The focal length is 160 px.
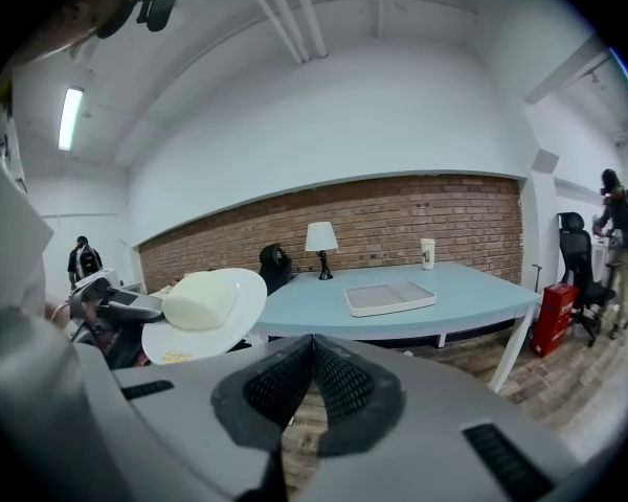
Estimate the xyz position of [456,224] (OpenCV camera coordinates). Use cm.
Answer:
(110.8, -21.5, 97.2)

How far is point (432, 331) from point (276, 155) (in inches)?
55.89

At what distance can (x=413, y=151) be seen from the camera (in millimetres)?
897

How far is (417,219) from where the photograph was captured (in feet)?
3.48

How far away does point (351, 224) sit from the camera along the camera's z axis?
46.98 inches

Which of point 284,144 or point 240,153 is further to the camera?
point 240,153

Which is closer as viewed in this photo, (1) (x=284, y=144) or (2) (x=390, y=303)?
(2) (x=390, y=303)

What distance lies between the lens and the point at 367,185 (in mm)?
1129

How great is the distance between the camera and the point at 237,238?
147.4 centimetres

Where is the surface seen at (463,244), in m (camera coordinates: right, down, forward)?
(1.173, -0.062, 0.969)

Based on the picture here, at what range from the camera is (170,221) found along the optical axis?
1575mm

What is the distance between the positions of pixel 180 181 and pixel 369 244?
2.16 meters

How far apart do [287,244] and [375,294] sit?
90.8 centimetres

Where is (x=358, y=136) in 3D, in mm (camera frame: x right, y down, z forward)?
(317, -829, 980)

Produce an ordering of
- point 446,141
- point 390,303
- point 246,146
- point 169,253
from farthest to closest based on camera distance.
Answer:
point 169,253, point 246,146, point 446,141, point 390,303

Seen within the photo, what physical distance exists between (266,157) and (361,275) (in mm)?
1172

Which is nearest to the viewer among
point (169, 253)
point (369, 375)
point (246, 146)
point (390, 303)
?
point (369, 375)

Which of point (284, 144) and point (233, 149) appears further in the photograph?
point (233, 149)

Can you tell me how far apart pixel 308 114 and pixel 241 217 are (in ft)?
3.53

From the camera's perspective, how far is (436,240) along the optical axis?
3.377 ft

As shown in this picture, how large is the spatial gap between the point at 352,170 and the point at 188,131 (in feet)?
6.73

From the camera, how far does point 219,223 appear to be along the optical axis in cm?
151.5

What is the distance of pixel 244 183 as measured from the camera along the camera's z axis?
1.24 metres
